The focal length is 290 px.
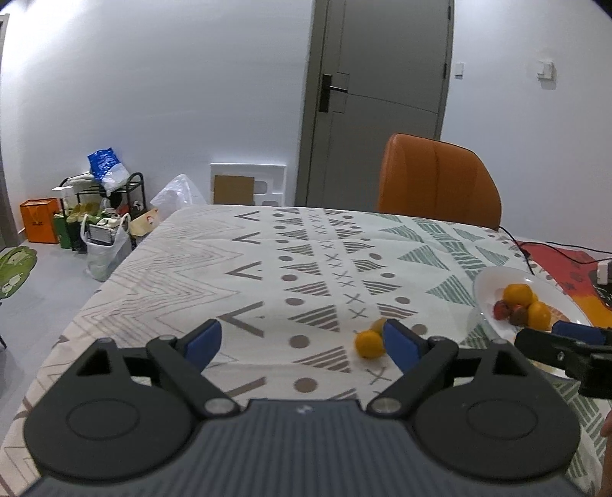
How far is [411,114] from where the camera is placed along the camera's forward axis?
1517 millimetres

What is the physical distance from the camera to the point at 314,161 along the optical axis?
1640 millimetres

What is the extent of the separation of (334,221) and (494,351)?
16.59 inches

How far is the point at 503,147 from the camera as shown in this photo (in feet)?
3.376

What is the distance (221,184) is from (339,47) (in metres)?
1.075

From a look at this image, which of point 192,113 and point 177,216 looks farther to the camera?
point 192,113

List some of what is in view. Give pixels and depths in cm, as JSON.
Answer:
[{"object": "small orange fruit", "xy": [368, 344], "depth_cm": 23.2}]

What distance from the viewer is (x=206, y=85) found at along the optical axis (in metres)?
1.363

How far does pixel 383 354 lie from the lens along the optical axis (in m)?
0.239

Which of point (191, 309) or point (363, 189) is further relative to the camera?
point (363, 189)

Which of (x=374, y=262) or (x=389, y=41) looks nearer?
(x=374, y=262)

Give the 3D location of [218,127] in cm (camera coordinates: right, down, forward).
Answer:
(-49.9, -74.9, 149.6)

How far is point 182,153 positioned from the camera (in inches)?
60.83

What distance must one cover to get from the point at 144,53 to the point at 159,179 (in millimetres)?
848

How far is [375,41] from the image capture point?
1281 mm

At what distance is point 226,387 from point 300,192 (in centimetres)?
161.0

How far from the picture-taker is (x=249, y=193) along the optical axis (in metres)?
1.653

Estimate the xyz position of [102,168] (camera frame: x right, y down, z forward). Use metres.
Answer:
(-1.209, -0.520, 1.339)
